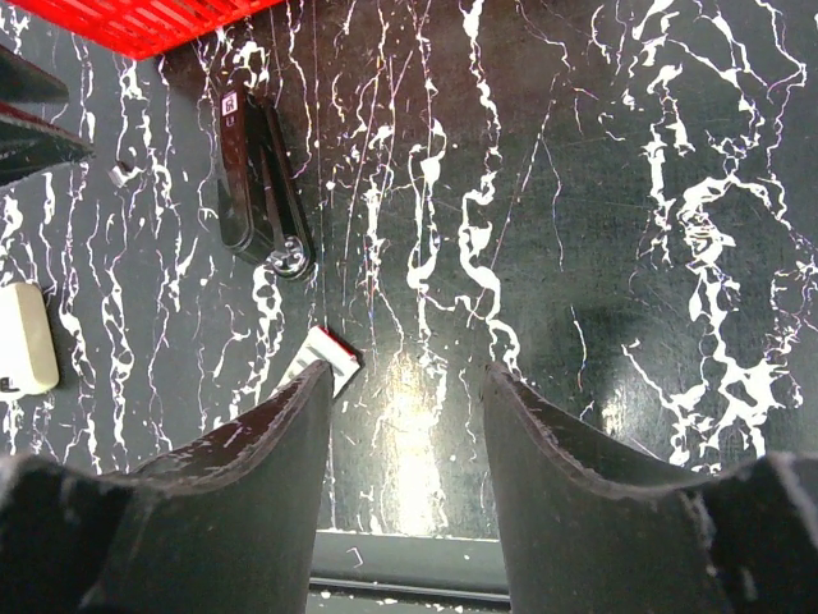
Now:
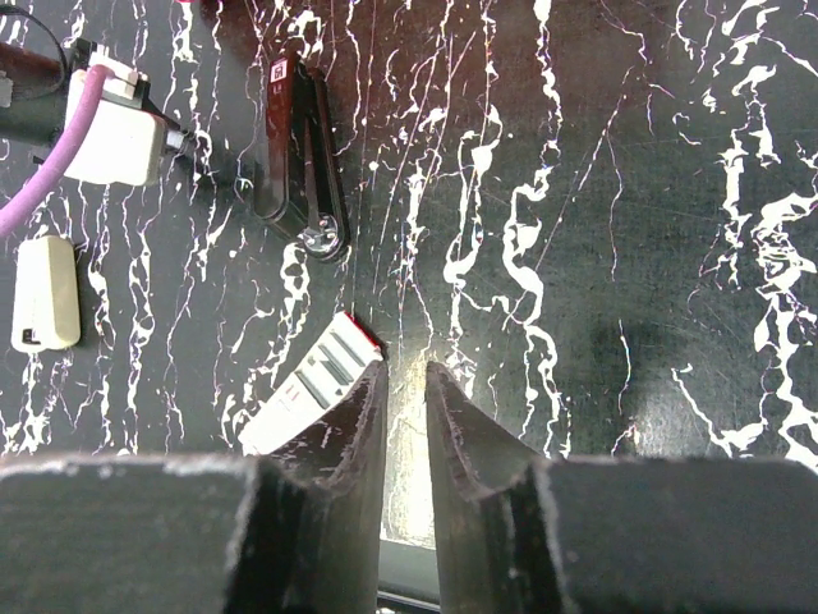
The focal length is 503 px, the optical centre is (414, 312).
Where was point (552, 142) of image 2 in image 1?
[493, 149]
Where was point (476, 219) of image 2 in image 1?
[431, 226]
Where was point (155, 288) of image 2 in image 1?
[130, 323]
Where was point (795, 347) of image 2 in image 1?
[725, 313]
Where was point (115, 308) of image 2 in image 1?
[92, 347]
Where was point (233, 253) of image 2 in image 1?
[204, 282]
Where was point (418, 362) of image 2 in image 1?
[393, 366]
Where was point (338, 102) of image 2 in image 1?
[289, 128]
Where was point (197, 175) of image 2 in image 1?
[159, 209]
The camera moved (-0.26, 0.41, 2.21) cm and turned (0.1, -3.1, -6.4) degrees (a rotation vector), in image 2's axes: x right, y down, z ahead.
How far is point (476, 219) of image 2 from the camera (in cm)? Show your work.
In image 1: (431, 226)
Lens distortion: small
Corrected for the turn = (431, 226) rotated by (-0.1, 3.1, 6.4) degrees = (468, 231)
Shift in y = 231 − 219 = 12 px
Pixels from centre = 231 − 312 = -81 px
Depth = (focal length × move down − pixels from centre × move ahead) / shift = (503 × 0.41 − (-81) × 2.21) / 12 = (206.23 − (-179.01)) / 12 = 385.24 / 12 = 32.1 cm
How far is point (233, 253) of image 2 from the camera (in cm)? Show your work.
In image 1: (204, 282)
Lens distortion: small
Corrected for the turn = (204, 282) rotated by (-0.1, 3.1, 6.4) degrees = (240, 262)
Shift in y = 262 − 253 = 9 px, too small to triangulate
Depth ≈ 40.1 cm
